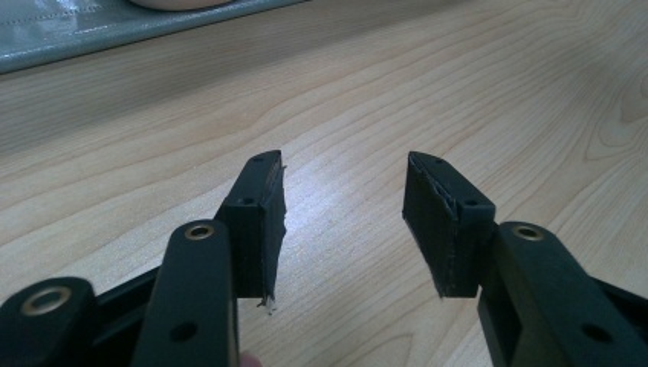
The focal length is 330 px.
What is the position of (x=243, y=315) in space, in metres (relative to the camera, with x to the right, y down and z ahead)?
(-0.031, 0.050, 0.126)

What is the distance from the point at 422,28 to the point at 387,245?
18.2 cm

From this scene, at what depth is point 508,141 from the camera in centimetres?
21.1

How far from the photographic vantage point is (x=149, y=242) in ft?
0.429

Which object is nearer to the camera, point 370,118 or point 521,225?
point 521,225

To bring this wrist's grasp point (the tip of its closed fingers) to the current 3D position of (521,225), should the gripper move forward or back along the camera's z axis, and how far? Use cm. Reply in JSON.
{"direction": "back", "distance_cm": 3.7}

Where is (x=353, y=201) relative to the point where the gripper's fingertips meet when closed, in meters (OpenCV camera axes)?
(0.005, 0.006, 0.051)

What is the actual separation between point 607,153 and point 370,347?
22.2cm

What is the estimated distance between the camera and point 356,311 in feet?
0.448

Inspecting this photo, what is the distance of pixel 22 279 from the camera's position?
0.378 feet

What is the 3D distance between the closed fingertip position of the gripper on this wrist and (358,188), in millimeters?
55

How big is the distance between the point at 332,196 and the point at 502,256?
0.318 ft

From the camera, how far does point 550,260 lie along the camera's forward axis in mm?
64

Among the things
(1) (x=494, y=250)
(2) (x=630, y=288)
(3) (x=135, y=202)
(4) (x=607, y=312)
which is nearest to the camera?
(4) (x=607, y=312)

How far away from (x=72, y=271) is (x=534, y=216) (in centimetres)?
21.9

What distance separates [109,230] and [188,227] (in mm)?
76

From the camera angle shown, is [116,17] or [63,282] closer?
[63,282]

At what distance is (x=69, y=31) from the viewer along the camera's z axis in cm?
16.5

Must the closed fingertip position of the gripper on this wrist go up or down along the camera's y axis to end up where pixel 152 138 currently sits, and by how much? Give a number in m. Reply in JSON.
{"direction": "up", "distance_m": 0.023}

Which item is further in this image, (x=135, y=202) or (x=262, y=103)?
(x=262, y=103)

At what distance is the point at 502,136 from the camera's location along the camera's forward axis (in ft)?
0.693

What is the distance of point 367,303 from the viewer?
139 millimetres

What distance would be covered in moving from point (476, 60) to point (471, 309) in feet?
0.606

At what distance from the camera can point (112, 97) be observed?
15.9cm

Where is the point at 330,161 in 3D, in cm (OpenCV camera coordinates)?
(0.3, -1.2, 17.0)

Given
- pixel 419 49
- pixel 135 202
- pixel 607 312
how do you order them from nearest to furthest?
pixel 607 312 → pixel 135 202 → pixel 419 49

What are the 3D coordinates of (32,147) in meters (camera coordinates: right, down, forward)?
(-0.122, -0.015, 0.138)
